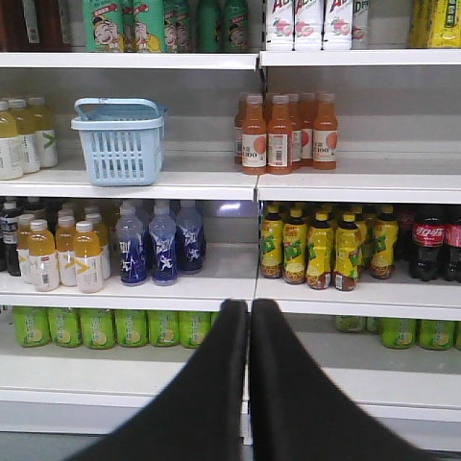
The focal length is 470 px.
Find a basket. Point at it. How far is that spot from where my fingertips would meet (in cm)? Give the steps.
Where the fingertips would meet: at (248, 335), depth ~ 12.0 cm
Basket: at (121, 133), depth ~ 105.4 cm
Forward = object depth - fingertip depth = 105.4 - 12.0 = 93.4 cm
Right of the fingertips ~ -28.1 cm
Down from the fingertips ~ -21.3 cm
Straight-line distance = sqrt(forward**2 + right**2 + down**2) = sqrt(93.4**2 + (-28.1)**2 + (-21.3)**2) = 99.8 cm
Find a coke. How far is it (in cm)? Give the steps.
Pixel: (428, 228)
Edges: (413, 240), (441, 244)
Size in pixels = sqrt((441 - 413)**2 + (244 - 240)**2) = 28 px
Actual size ~ 7.2 cm
Depth = focal length * actual size / size in pixels = 470 * 7.2 / 28 = 120.9 cm
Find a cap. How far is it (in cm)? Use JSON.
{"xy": [37, 225], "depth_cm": 120.3}
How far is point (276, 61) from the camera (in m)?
1.002
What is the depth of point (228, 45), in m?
1.263
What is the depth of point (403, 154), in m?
1.391
